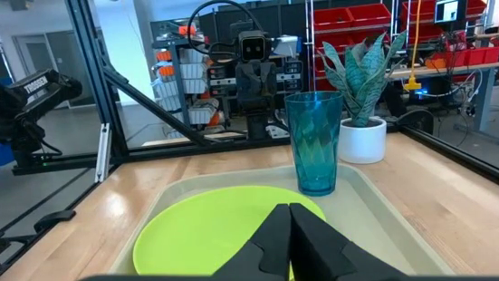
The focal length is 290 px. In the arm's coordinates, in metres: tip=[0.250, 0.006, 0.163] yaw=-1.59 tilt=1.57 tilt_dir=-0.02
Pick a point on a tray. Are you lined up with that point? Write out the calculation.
Tray: at (372, 223)
Spot straight below the gripper: below the image
Offset right in the image ≈ 0.121 m
Offset up in the image ≈ 0.233 m
Image right, in the arm's axes = (cos(yaw), sin(yaw)) = (cos(-1.59), sin(-1.59)) = (-0.019, -1.000)
Image up, in the arm's axes = (-sin(yaw), cos(yaw)) = (1.000, -0.019)
Move = offset right · image right + offset up · image up = 0.121 · (-0.019, -1.000) + 0.233 · (1.000, -0.019) = (0.231, -0.125) m
New position = tip + move = (0.250, 0.006) + (0.231, -0.125) = (0.481, -0.119) m
Distance to move = √(0.231² + (-0.125)²) = 0.263 m
Lined up (within 0.02 m)? 0.263 ≥ 0.02, so no
